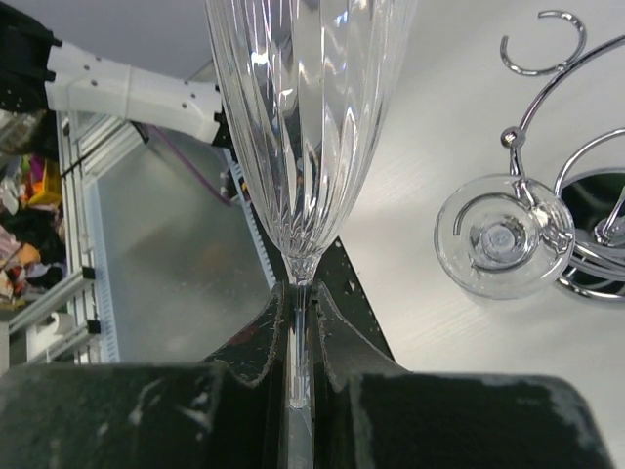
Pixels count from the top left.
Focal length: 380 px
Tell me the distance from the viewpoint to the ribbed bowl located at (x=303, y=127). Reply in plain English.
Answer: In this image, the depth of the ribbed bowl located at (x=303, y=127) is roughly 106 millimeters.
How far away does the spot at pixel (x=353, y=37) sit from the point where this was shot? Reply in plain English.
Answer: Measured from the camera, the spot at pixel (x=353, y=37) is 99 millimeters away.
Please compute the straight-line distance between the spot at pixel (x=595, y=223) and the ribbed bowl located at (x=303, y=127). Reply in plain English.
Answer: In the real scene, the spot at pixel (x=595, y=223) and the ribbed bowl located at (x=303, y=127) are separated by 408 millimeters, point to point.
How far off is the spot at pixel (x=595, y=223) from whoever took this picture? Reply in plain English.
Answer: The estimated depth of the spot at pixel (x=595, y=223) from the camera is 389 millimeters.
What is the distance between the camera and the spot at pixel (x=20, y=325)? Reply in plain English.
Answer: By my estimate, the spot at pixel (x=20, y=325) is 822 millimeters from the camera.
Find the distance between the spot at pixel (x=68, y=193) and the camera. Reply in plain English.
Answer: Looking through the camera, the spot at pixel (x=68, y=193) is about 915 millimeters away.
